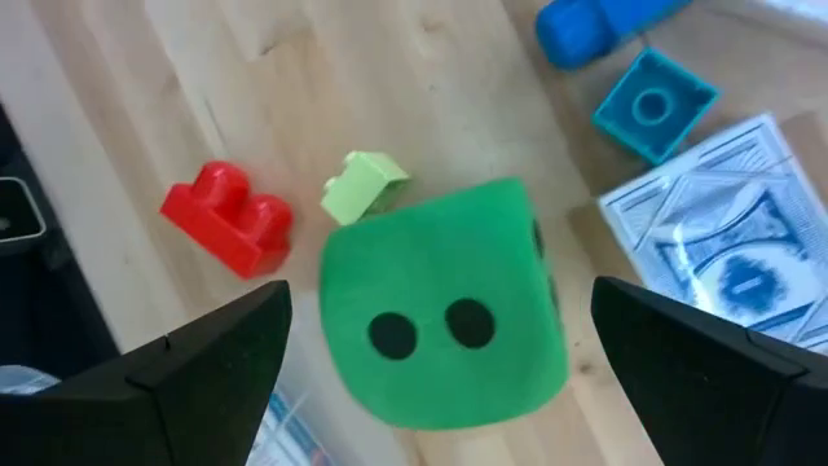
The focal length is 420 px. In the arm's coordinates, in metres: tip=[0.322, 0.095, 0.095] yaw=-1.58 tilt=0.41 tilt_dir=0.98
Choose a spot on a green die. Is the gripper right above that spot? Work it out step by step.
Green die: pixel (441, 322)
Where the gripper would land: (472, 279)
Error right in the image ≈ -0.010 m
Error up in the image ≈ -0.015 m
Image right, in the arm's axes = (cos(yaw), sin(yaw)) = (cos(-1.58), sin(-1.58)) = (-0.009, -1.000)
Image up, in the arm's axes = (-sin(yaw), cos(yaw)) = (1.000, -0.009)
Move = error right × image right + error up × image up = -0.010 × (-0.009, -1.000) + (-0.015) × (1.000, -0.009) = (-0.015, 0.010) m
Goal = tip + move = (0.322, 0.095) + (-0.015, 0.010) = (0.307, 0.105) m
Distance to move = √((-0.015)² + 0.010²) = 0.018 m
Lined up (within 0.02 m)? 0.018 < 0.02, so yes
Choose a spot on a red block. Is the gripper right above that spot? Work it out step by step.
Red block: pixel (237, 221)
Where the gripper would land: (472, 279)
Error right in the image ≈ -0.134 m
Error up in the image ≈ 0.008 m
Image right, in the arm's axes = (cos(yaw), sin(yaw)) = (cos(-1.58), sin(-1.58)) = (-0.009, -1.000)
Image up, in the arm's axes = (-sin(yaw), cos(yaw)) = (1.000, -0.009)
Move = error right × image right + error up × image up = -0.134 × (-0.009, -1.000) + 0.008 × (1.000, -0.009) = (0.009, 0.134) m
Goal = tip + move = (0.322, 0.095) + (0.009, 0.134) = (0.331, 0.229) m
Distance to move = √(0.009² + 0.134²) = 0.134 m
Lined up (within 0.02 m)? 0.134 ≥ 0.02, so no
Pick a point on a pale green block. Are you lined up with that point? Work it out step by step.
Pale green block: pixel (360, 192)
Where the gripper would land: (472, 279)
Error right in the image ≈ -0.060 m
Error up in the image ≈ 0.024 m
Image right, in the arm's axes = (cos(yaw), sin(yaw)) = (cos(-1.58), sin(-1.58)) = (-0.009, -1.000)
Image up, in the arm's axes = (-sin(yaw), cos(yaw)) = (1.000, -0.009)
Move = error right × image right + error up × image up = -0.060 × (-0.009, -1.000) + 0.024 × (1.000, -0.009) = (0.025, 0.060) m
Goal = tip + move = (0.322, 0.095) + (0.025, 0.060) = (0.347, 0.155) m
Distance to move = √(0.025² + 0.060²) = 0.065 m
Lined up (within 0.02 m)? 0.065 ≥ 0.02, so no
